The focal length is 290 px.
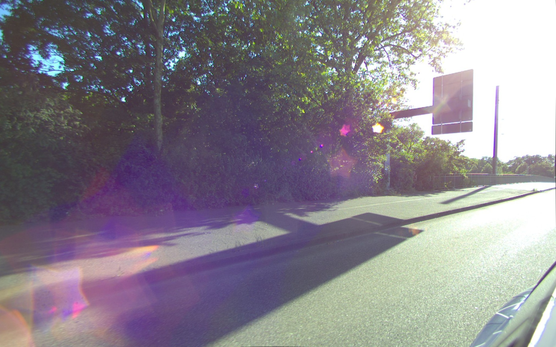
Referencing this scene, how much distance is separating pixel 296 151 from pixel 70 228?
29.9 feet

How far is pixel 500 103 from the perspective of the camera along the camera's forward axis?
1320 inches

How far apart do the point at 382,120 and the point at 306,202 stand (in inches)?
261

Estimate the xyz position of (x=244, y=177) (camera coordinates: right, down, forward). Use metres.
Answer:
(-1.03, 0.23, 9.88)

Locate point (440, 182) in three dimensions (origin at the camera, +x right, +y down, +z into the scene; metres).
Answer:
(12.09, 0.87, 20.89)

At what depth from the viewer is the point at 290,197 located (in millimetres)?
11363

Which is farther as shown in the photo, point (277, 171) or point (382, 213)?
point (277, 171)

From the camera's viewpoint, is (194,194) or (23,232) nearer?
(23,232)

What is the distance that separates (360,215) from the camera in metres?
8.55

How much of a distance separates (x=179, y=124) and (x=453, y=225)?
8.95 meters

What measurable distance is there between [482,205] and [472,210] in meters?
2.30

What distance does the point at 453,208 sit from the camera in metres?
10.8

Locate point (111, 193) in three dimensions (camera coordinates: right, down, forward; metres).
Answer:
(-4.31, 0.61, 7.63)

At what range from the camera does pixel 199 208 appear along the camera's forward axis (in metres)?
8.70

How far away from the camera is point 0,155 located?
637 centimetres

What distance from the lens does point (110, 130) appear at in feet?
54.8

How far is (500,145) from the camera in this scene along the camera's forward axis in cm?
3357

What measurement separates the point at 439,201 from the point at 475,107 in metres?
5.52

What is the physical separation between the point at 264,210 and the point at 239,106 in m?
3.49

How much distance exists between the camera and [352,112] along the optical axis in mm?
13917

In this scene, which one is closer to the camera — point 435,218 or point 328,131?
point 435,218

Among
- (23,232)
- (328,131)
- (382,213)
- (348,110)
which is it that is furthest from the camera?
(328,131)

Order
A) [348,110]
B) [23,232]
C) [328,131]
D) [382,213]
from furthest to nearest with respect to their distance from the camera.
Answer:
[328,131] > [348,110] > [382,213] > [23,232]
